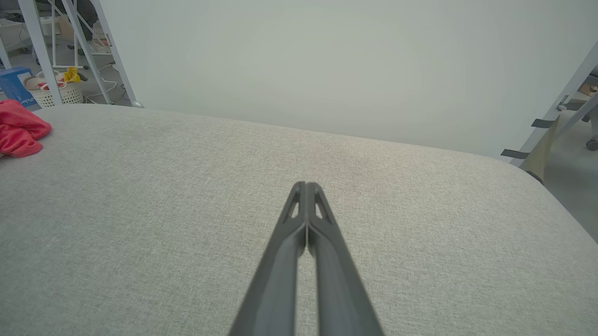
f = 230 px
Is the point at <178, 128> nearer the camera than the point at <127, 73> is?
A. Yes
B. No
=> A
Along the viewing direction, how far away is the point at <423, 295>?
A. 20.8 centimetres
B. 38.2 centimetres
=> A
If you stretched a string from the point at <178, 128> straight to the point at <258, 104>, how long would it be?
A. 14.5 centimetres
B. 60.7 centimetres
C. 7.1 centimetres
D. 29.7 centimetres
=> D
In terms of distance from the camera, by what margin does the point at <258, 104> exceed the point at <106, 282>?
A. 80.4 centimetres
B. 136.4 centimetres
C. 47.4 centimetres
D. 28.0 centimetres
=> C
